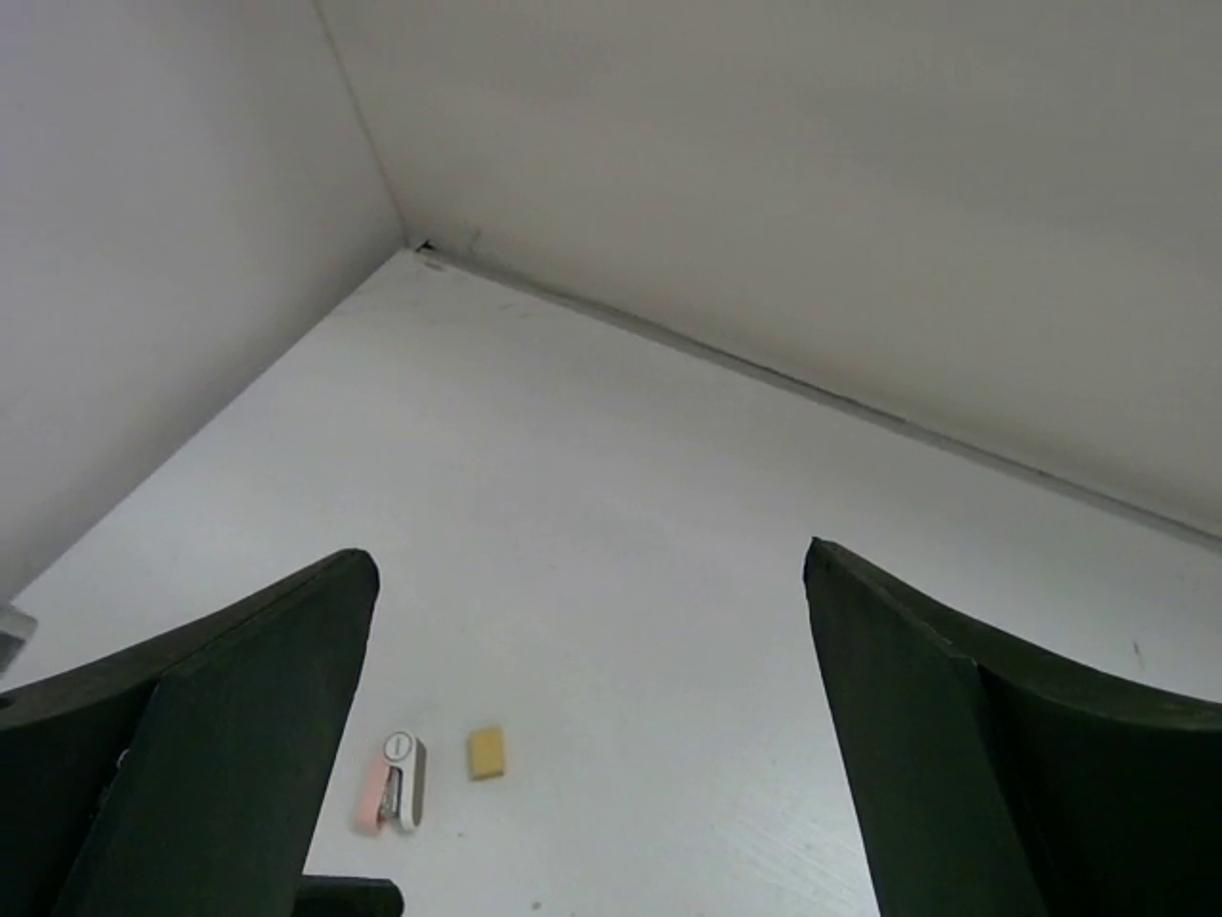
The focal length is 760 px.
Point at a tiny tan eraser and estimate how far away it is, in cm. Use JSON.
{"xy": [485, 744], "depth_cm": 54.2}
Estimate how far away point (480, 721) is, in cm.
56.2
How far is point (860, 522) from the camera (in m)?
0.646
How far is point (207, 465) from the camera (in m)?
0.724
